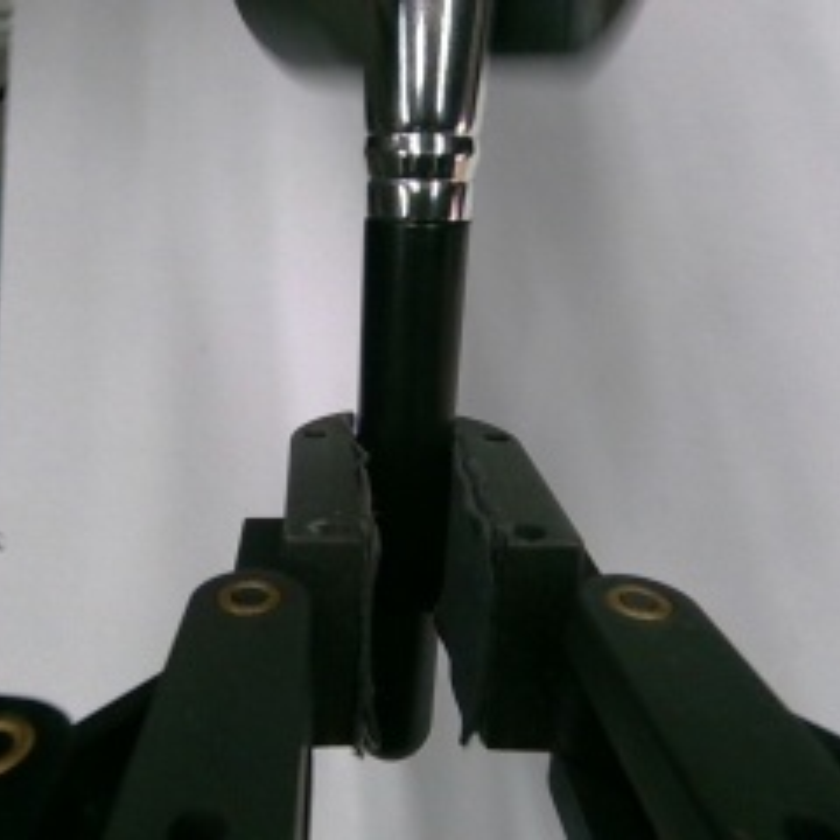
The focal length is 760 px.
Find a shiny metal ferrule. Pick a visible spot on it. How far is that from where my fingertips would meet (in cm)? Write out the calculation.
Where the fingertips would meet: at (381, 464), depth ~ 11.2 cm
Shiny metal ferrule: at (421, 75), depth ~ 7.3 cm
Forward = object depth - fingertip depth = 7.3 - 11.2 = -3.9 cm
Right of the fingertips ~ 0.1 cm
Down from the fingertips ~ -4.0 cm
Straight-line distance = sqrt(forward**2 + right**2 + down**2) = sqrt((-3.9)**2 + 0.1**2 + (-4.0)**2) = 5.6 cm
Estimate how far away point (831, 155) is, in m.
0.196
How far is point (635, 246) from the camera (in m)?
0.183
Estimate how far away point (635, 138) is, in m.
0.196
